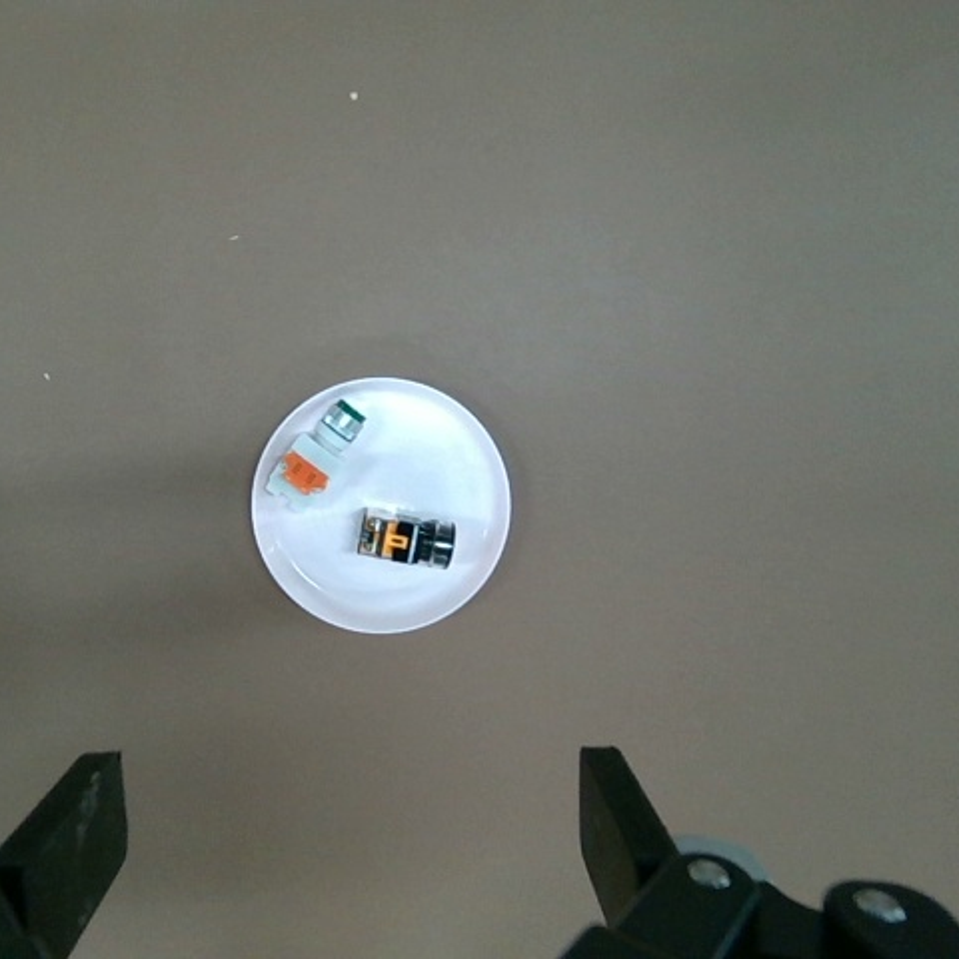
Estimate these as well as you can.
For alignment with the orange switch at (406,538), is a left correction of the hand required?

Nope.

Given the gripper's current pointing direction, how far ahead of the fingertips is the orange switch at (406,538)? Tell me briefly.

0.376 meters or so.

